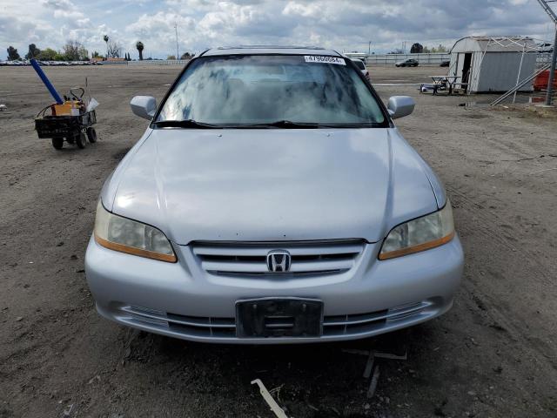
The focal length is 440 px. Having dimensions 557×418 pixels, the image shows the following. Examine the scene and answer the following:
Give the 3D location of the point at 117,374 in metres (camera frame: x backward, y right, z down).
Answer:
(-2.28, -0.84, 0.86)

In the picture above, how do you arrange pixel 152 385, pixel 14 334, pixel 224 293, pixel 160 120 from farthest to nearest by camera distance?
pixel 160 120
pixel 14 334
pixel 152 385
pixel 224 293

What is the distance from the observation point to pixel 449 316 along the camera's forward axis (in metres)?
2.75

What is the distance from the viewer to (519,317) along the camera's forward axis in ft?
9.04

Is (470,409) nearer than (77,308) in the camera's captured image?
Yes

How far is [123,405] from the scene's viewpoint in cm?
207

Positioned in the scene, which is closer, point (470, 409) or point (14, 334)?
point (470, 409)

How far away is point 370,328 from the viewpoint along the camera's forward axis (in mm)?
2010

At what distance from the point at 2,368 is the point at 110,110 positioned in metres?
11.6

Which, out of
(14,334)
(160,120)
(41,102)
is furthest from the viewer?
(41,102)

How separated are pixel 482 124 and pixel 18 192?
9804 mm

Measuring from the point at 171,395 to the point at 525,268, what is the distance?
2779 mm

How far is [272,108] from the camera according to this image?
10.1 feet

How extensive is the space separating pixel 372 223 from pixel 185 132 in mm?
1470

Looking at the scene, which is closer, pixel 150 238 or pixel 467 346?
pixel 150 238

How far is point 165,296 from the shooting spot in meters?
1.92

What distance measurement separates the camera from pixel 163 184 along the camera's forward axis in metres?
2.21

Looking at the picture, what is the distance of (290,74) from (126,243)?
6.46 ft

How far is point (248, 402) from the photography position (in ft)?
6.82

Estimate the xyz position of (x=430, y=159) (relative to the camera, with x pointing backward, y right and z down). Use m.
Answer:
(-6.75, 2.35, -0.76)

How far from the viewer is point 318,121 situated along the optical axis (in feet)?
9.83

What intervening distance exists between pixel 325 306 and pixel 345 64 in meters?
2.39

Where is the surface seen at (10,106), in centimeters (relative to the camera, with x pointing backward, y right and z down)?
(-1338, -820, -313)
